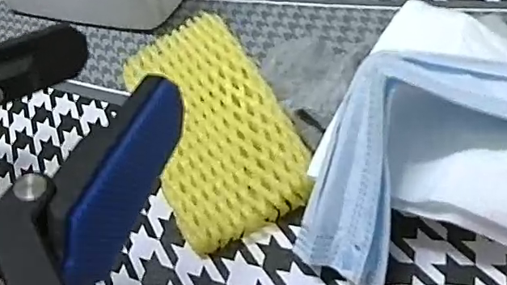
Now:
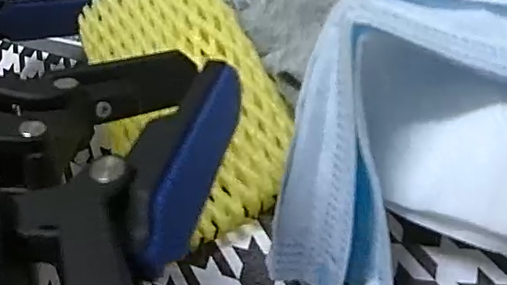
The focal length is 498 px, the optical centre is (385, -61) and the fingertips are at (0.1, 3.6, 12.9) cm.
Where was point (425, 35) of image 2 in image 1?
[436, 87]
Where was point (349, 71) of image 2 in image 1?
[380, 109]
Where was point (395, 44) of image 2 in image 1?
[415, 91]
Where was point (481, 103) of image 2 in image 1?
[476, 134]
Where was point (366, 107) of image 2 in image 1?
[388, 136]
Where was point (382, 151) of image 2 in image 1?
[396, 168]
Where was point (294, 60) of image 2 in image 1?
[303, 105]
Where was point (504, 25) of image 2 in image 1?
[483, 85]
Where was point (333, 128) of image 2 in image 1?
[363, 149]
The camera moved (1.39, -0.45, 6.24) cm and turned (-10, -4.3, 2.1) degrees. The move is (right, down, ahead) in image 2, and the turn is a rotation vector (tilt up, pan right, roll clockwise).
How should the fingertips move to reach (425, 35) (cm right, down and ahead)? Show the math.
In image 1: (436, 87)
Lens distortion: too large to triangulate
Depth by eye ≈ 12.1 cm
Right of the camera = (x - centre x) × depth / focal length = (425 - 385) × 12.1 / 498 = 1.0 cm
Down from the camera = (y - centre y) × depth / focal length = (35 - (-61)) × 12.1 / 498 = 2.3 cm
Offset = (right, down, depth) - fingertips = (1.0, 2.3, 12.1) - (0.1, 3.6, 12.9) = (0.9, -1.3, -0.8) cm
Between the fingers? maybe
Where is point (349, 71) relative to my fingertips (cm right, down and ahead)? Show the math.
In image 1: (380, 109)
Lens distortion: too large to triangulate
Depth by eye ≈ 11.5 cm
Right of the camera = (x - centre x) × depth / focal length = (349 - 385) × 11.5 / 498 = -0.8 cm
Down from the camera = (y - centre y) × depth / focal length = (71 - (-61)) × 11.5 / 498 = 3.0 cm
Offset = (right, down, depth) - fingertips = (-0.8, 3.0, 11.5) - (0.1, 3.6, 12.9) = (-0.9, -0.6, -1.4) cm
Between the fingers? yes
